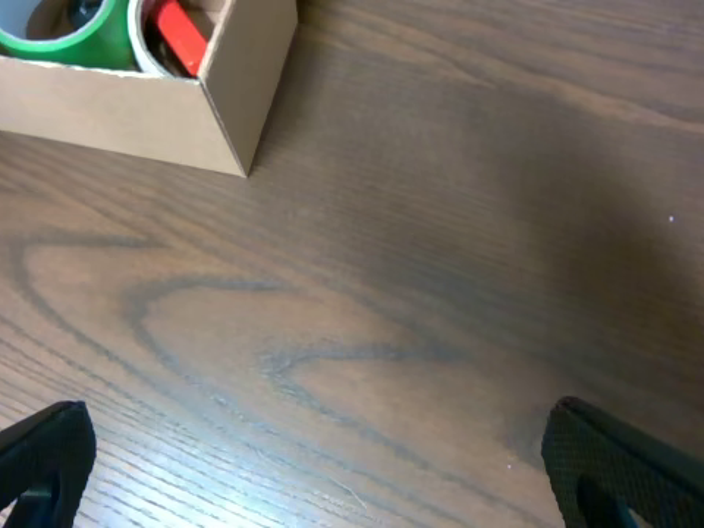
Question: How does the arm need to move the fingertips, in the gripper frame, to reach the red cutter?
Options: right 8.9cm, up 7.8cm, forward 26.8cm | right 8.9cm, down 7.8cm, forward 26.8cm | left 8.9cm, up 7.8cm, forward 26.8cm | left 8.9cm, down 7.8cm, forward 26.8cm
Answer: left 8.9cm, up 7.8cm, forward 26.8cm

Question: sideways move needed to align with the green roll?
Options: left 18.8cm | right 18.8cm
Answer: left 18.8cm

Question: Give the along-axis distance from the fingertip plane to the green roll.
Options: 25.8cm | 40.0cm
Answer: 25.8cm

